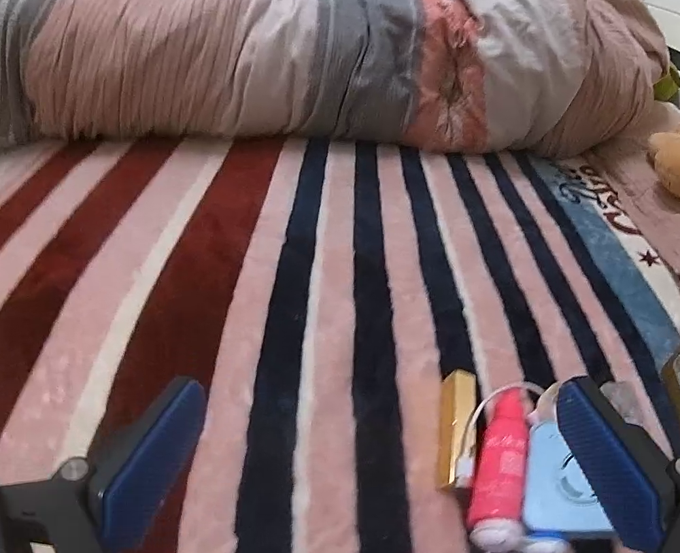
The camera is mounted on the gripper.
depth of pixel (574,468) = 21 centimeters.
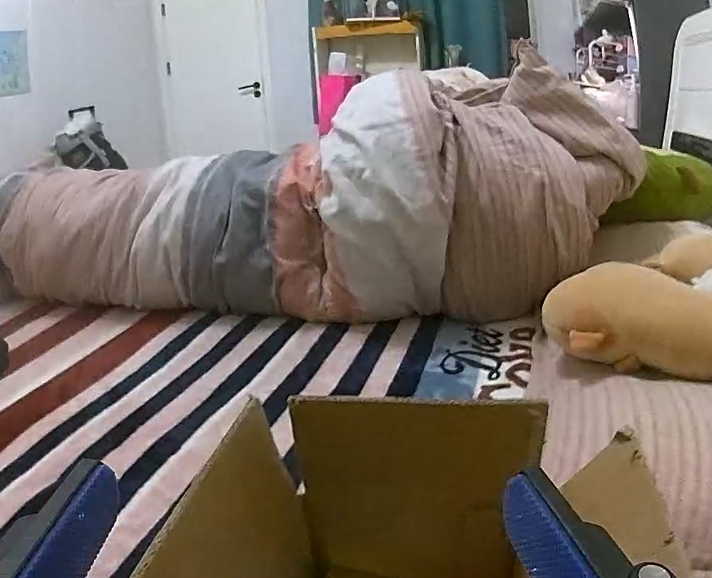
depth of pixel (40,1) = 215 centimeters.
